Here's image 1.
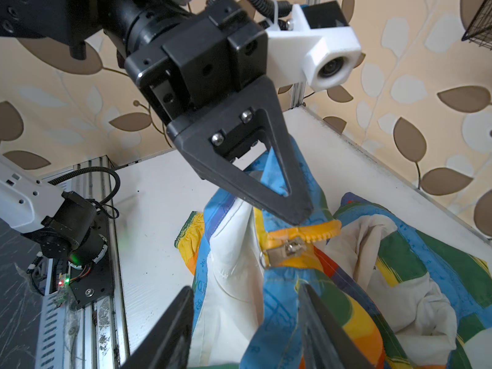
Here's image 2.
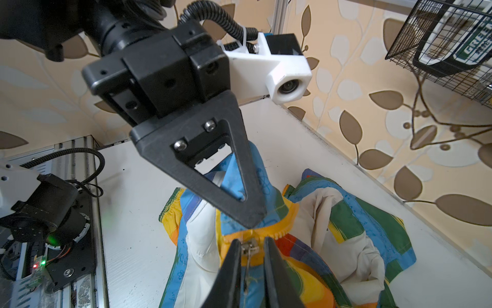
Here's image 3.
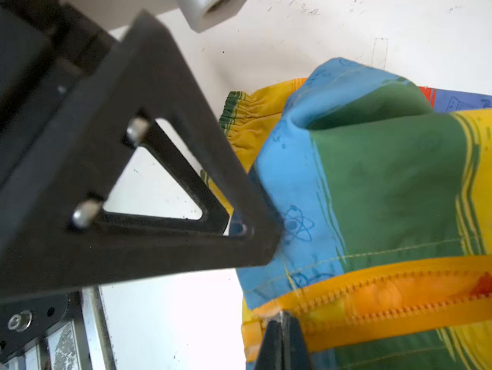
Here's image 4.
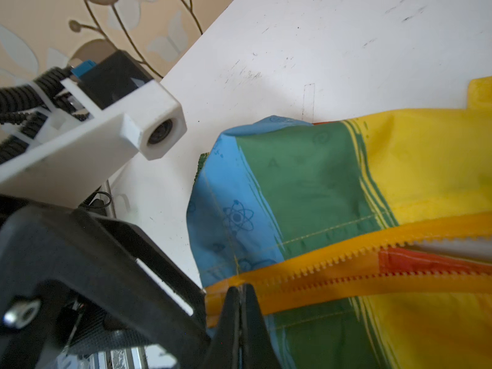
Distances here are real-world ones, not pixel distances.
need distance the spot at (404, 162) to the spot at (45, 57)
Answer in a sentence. I get 550 mm.
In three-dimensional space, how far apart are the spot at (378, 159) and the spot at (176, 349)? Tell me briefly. Approximately 141 mm.
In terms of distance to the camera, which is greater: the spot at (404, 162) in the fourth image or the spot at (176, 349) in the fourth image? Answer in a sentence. The spot at (404, 162) in the fourth image sits farther back.
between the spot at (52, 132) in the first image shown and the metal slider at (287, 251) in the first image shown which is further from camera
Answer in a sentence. The spot at (52, 132) in the first image shown lies farther out.
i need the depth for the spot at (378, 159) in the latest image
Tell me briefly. Roughly 132 mm from the viewpoint.
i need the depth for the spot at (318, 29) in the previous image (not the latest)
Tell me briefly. About 257 mm.
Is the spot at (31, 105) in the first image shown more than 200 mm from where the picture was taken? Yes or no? Yes.
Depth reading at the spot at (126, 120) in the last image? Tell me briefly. About 100 mm.
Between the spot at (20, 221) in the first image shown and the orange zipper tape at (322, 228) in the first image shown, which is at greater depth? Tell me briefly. Probably the spot at (20, 221) in the first image shown.
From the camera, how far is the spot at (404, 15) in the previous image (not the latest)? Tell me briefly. Estimated at 231 mm.
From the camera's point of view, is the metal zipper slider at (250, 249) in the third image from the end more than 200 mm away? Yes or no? No.
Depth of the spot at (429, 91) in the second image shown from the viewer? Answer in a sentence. That's 409 mm.
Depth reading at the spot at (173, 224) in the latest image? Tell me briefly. Somewhere near 263 mm.
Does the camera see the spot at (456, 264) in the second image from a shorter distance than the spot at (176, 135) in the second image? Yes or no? No.
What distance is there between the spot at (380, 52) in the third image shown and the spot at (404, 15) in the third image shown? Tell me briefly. 50 mm or so.
